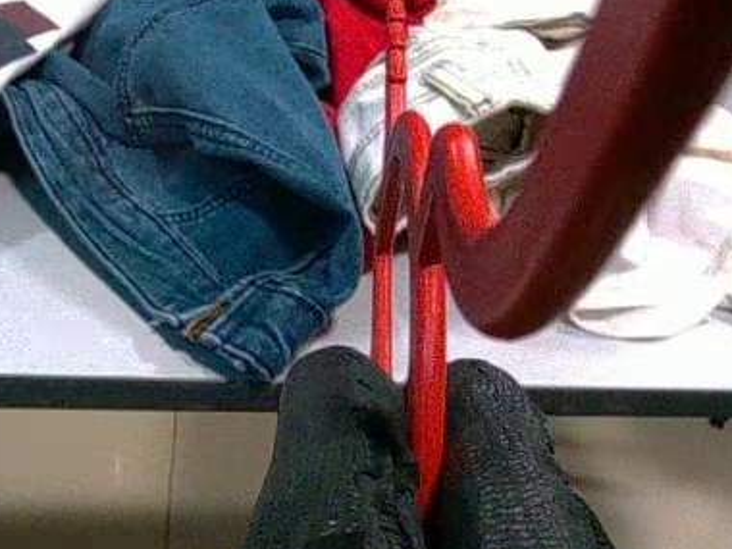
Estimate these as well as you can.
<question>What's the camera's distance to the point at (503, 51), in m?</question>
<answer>0.384 m</answer>
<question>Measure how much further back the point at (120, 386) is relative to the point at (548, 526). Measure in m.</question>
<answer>0.210 m</answer>
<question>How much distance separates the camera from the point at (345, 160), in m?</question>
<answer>0.352 m</answer>
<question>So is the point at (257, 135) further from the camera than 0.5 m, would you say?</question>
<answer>No</answer>
